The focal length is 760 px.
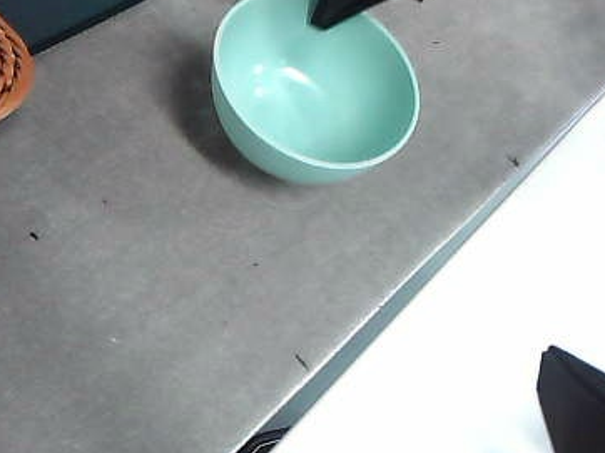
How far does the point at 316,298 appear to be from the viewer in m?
0.435

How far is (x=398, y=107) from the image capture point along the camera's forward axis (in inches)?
17.66

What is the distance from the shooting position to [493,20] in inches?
23.42

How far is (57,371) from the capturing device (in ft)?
1.219

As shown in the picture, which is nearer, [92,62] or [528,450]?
[528,450]

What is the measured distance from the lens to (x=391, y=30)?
55.6cm

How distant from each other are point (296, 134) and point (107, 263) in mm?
144

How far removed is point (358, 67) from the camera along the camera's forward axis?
0.465 meters

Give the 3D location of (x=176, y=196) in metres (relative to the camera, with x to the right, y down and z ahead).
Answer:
(-0.073, -0.017, 0.437)

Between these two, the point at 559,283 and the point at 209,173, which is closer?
the point at 209,173

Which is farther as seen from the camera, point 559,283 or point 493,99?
point 493,99

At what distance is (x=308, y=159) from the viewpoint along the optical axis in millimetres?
400

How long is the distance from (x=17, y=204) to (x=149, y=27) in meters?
0.155

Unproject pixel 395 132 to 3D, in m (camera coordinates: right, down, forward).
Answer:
(0.054, -0.055, 0.442)

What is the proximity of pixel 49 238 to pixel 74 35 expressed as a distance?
0.142m

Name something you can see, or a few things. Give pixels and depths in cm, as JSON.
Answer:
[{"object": "bowl", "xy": [315, 94], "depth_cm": 47.6}]

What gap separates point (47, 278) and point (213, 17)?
0.219m

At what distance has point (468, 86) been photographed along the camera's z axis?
55.2cm
